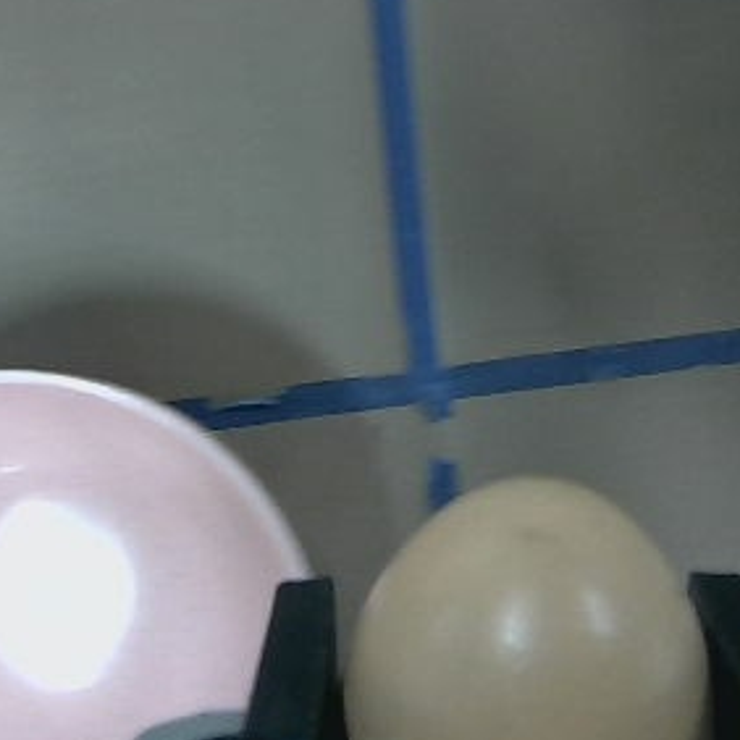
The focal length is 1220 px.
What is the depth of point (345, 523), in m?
0.365
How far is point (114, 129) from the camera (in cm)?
35.7
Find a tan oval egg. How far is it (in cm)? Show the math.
Location: (526, 691)
Endpoints: (352, 659), (704, 659)
Span in pixels = 704 - 352 = 352 px
Physical span ≈ 4.1 cm
Distance from the camera = focal length · physical span / span in pixels = 1220 · 4.1 / 352 = 14.2 cm
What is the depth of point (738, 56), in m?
0.369
